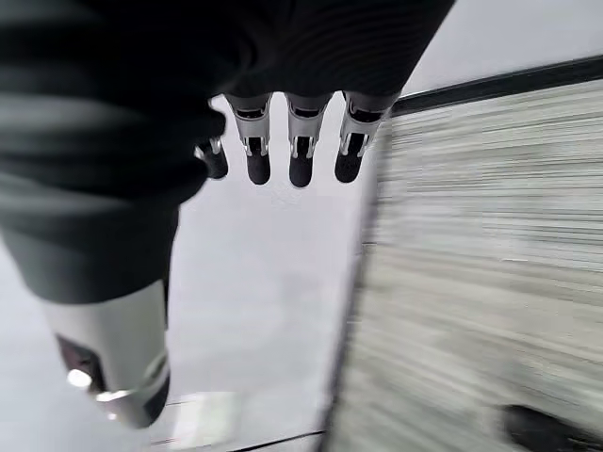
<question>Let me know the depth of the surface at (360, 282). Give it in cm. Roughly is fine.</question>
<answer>80 cm</answer>
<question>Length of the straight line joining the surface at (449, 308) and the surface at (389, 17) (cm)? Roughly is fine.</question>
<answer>69 cm</answer>
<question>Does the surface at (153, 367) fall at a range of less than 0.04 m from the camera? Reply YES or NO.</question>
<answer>NO</answer>
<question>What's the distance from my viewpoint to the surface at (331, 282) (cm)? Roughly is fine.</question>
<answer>71 cm</answer>
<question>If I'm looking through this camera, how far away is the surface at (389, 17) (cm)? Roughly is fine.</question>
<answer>7 cm</answer>
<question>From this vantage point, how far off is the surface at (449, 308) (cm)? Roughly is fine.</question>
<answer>64 cm</answer>
